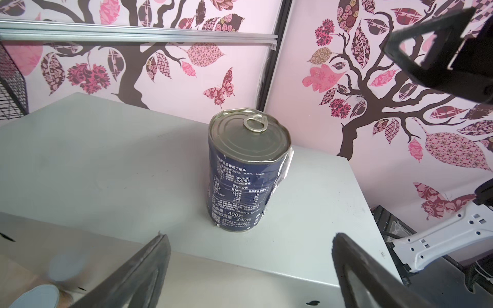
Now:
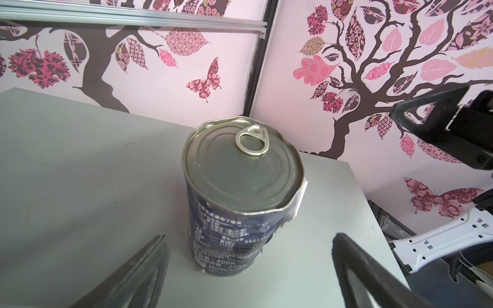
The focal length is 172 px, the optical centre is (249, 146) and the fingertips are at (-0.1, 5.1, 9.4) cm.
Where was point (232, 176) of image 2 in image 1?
[241, 142]
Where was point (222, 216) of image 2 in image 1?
[233, 164]
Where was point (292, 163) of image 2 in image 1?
[284, 139]
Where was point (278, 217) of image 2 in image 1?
[271, 170]
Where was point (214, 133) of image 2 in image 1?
[229, 117]
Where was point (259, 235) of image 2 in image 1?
[259, 186]
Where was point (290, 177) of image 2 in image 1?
[281, 147]
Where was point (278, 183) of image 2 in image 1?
[272, 149]
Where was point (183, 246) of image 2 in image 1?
[203, 208]
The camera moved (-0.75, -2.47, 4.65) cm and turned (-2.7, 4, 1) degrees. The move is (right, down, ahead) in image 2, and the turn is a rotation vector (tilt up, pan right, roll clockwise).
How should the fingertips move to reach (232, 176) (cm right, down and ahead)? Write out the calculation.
In image 1: (241, 142)
Lens distortion: small
Without the rotation = (241, 142) rotated by (2.7, -4, -1) degrees = (229, 134)
Disparity in y = 134 - 176 = -42 px
Pixels from centre = 134 - 146 = -12 px
Depth = (focal length * move down - pixels from centre * move ahead) / disparity = (172 * (-2.47) - (-12) * 4.65) / (-42) = (-424.84 - (-55.8)) / (-42) = -369.04 / (-42) = 8.8 cm
Right of the camera ≈ -0.8 cm
Down from the camera ≈ 1.4 cm
Offset = (right, down, depth) - fingertips = (-0.8, 1.4, 8.8) - (-0.1, 5.1, 9.4) = (-0.7, -3.7, -0.6) cm
Between the fingers? no
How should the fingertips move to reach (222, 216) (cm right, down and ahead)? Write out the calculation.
In image 1: (233, 164)
Lens distortion: small
Without the rotation = (233, 164) rotated by (2.7, -4, -1) degrees = (221, 156)
Disparity in y = 156 - 216 = -60 px
Pixels from centre = 156 - 146 = 10 px
Depth = (focal length * move down - pixels from centre * move ahead) / disparity = (172 * (-2.47) - 10 * 4.65) / (-60) = (-424.84 - 46.5) / (-60) = -471.34 / (-60) = 7.9 cm
Right of the camera ≈ -1.2 cm
Down from the camera ≈ 3.0 cm
Offset = (right, down, depth) - fingertips = (-1.2, 3.0, 7.9) - (-0.1, 5.1, 9.4) = (-1.1, -2.1, -1.5) cm
Between the fingers? no
